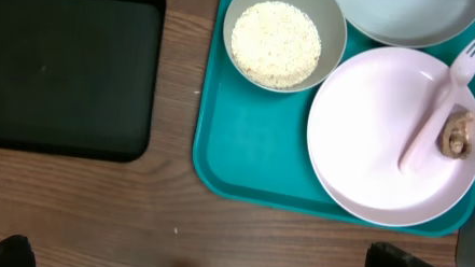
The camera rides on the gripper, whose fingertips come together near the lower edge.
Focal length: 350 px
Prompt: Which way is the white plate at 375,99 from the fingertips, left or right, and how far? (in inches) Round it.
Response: 8 in to the right.

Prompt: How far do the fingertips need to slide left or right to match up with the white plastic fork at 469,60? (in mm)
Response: 275 mm to the right.

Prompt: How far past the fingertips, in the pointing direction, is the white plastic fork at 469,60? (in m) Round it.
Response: 0.28 m.

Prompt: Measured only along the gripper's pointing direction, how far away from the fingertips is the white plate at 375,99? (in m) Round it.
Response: 0.29 m.

